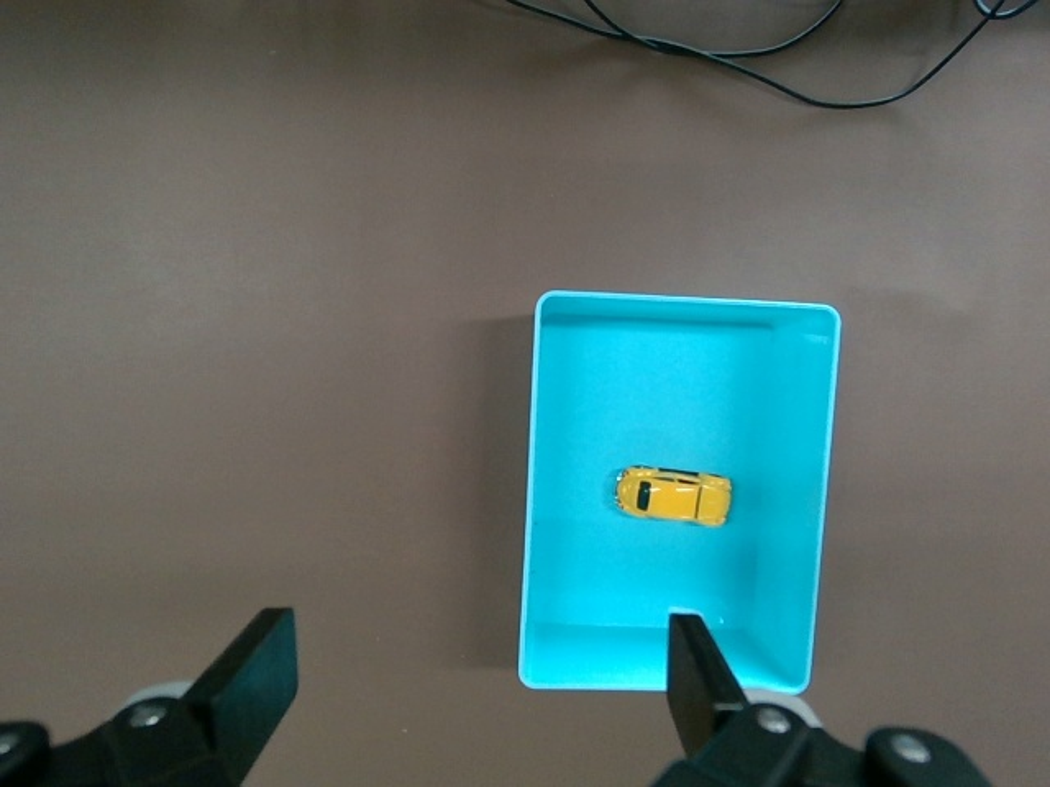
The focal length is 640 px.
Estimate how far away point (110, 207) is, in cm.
57.5
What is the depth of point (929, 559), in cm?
61.8
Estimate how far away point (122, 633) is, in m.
0.603
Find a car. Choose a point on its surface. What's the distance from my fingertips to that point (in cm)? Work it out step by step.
Where the fingertips would meet: at (487, 627), depth ~ 16.4 cm
Car: at (673, 494), depth ~ 57.0 cm
Forward = object depth - fingertip depth = 57.0 - 16.4 = 40.6 cm
Right of the fingertips ~ 14.1 cm
Down from the fingertips ~ 2.9 cm
Distance = sqrt(forward**2 + right**2 + down**2) = sqrt(40.6**2 + 14.1**2 + 2.9**2) = 43.1 cm
